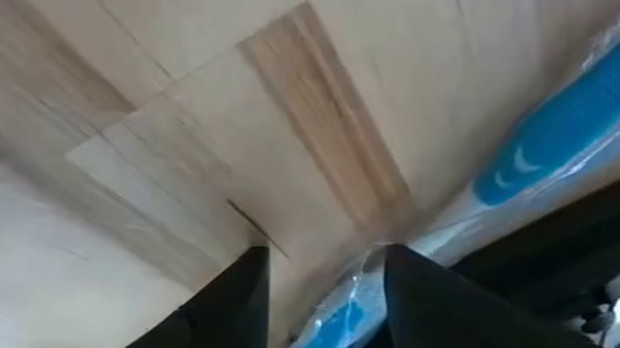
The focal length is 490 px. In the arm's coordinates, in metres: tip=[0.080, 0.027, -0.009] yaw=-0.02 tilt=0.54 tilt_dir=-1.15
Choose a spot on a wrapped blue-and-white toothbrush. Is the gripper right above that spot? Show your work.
Wrapped blue-and-white toothbrush: at (339, 330)
Spot straight below the gripper: (326, 246)
Error right in the picture ≈ 0.003 m
Error up in the picture ≈ -0.026 m
Picture right, in the arm's axes = (cos(yaw), sin(yaw)) = (cos(-0.02), sin(-0.02)) = (1.000, -0.020)
Picture up, in the arm's axes = (-sin(yaw), cos(yaw)) = (0.020, 1.000)
Move = error right × picture right + error up × picture up = 0.003 × (1.000, -0.020) + (-0.026) × (0.020, 1.000) = (0.002, -0.026) m
Target = tip + move = (0.080, 0.027) + (0.002, -0.026) = (0.082, 0.001) m
Distance to move = √(0.002² + (-0.026)²) = 0.026 m
Lined up (within 0.02 m)? 0.026 ≥ 0.02, so no
